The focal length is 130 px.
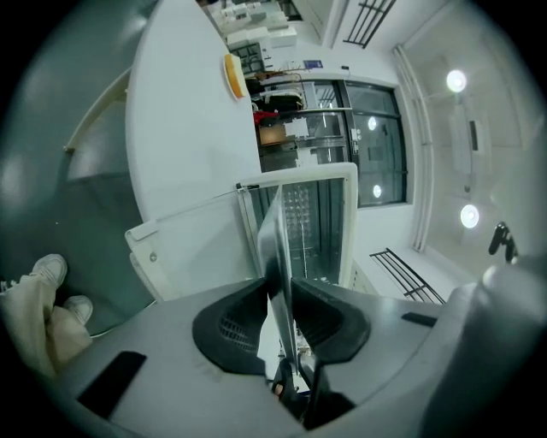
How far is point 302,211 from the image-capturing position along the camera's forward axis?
0.528 meters

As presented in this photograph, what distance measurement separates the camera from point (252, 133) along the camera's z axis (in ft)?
1.648

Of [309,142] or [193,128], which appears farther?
[309,142]

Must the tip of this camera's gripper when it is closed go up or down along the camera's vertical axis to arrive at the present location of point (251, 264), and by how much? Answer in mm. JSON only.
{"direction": "down", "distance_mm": 81}

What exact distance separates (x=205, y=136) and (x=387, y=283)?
132.86 inches

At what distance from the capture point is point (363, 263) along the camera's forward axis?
2721mm

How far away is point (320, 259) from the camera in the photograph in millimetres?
474

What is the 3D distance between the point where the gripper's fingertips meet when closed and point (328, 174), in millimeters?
223

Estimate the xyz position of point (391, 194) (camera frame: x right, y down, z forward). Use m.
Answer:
(3.342, -0.668, 3.018)

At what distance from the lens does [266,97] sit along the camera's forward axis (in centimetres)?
208.8

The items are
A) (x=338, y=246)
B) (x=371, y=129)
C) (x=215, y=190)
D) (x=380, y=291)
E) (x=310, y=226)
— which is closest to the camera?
(x=215, y=190)

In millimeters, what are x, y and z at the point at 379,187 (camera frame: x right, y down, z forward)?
(2878, -828, 2993)

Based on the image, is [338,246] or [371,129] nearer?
[338,246]

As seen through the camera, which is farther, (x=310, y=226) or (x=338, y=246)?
(x=310, y=226)

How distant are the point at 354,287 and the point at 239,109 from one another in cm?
469.8

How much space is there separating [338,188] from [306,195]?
0.725 feet

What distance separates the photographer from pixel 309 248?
0.554m

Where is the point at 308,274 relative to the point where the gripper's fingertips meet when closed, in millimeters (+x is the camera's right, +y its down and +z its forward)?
(101, 143, 308)

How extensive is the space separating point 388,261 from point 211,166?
4.225m

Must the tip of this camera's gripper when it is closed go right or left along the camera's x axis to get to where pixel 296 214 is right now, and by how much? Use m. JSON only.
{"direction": "right", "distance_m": 0.074}

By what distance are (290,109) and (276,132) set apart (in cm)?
62.8

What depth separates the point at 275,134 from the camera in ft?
9.115

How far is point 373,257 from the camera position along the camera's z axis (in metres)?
3.073

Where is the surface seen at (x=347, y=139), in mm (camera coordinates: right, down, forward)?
(1731, -1921, 2643)

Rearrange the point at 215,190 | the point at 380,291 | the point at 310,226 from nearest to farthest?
the point at 215,190
the point at 310,226
the point at 380,291

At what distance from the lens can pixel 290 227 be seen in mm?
554

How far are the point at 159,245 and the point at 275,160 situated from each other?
318.5 centimetres
